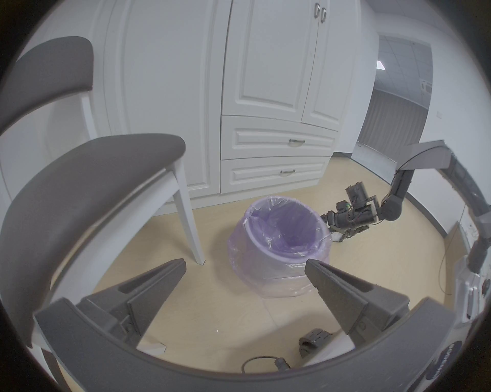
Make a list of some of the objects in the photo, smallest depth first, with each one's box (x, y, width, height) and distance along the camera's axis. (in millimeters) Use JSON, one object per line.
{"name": "trash can", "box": [228, 196, 104, 101], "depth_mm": 277}
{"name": "white cabinet", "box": [221, 116, 117, 44], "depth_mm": 522}
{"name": "white cabinet", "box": [221, 157, 108, 36], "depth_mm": 638}

